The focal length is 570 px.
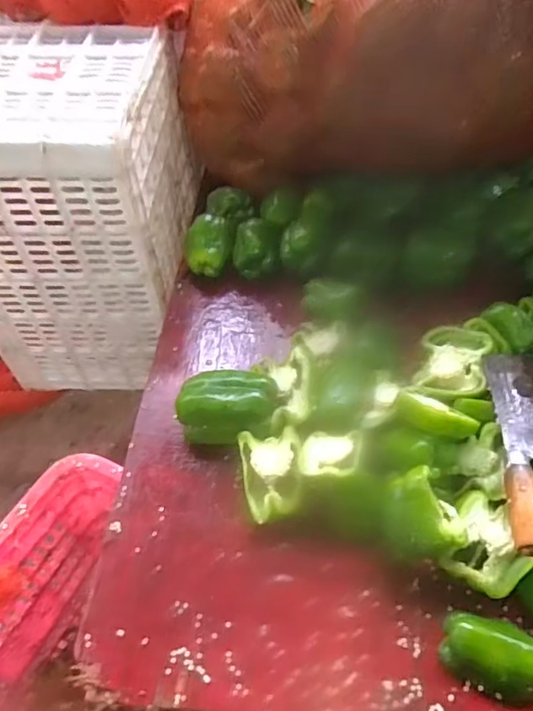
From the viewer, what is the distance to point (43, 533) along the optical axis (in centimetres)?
64.7

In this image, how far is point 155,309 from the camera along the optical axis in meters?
0.85

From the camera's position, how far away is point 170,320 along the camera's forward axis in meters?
0.77

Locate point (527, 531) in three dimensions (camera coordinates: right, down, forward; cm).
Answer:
(22.1, 14.9, 46.7)

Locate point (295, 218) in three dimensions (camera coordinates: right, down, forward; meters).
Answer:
(0.043, -0.201, 0.829)

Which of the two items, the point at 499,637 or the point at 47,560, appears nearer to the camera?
the point at 499,637

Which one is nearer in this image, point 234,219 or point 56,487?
point 56,487

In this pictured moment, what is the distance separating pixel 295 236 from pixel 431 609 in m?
0.49

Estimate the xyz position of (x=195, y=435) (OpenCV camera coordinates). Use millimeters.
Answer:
(-78, 88, 620)

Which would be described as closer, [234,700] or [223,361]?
[234,700]

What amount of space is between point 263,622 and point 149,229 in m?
0.50

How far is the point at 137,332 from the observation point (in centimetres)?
91.3

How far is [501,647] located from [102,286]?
2.177 ft

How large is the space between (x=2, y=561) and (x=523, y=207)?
2.536 feet

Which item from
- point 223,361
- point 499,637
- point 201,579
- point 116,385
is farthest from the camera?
point 116,385

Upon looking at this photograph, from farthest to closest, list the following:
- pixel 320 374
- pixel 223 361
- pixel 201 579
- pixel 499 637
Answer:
pixel 223 361 → pixel 320 374 → pixel 201 579 → pixel 499 637

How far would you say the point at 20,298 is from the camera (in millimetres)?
848

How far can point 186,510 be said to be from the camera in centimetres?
59.5

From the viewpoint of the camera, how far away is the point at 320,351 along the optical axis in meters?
0.68

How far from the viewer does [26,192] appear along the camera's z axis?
0.71 metres

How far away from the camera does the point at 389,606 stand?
515 mm

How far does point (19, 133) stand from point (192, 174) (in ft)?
1.24

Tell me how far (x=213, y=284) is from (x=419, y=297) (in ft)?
0.93
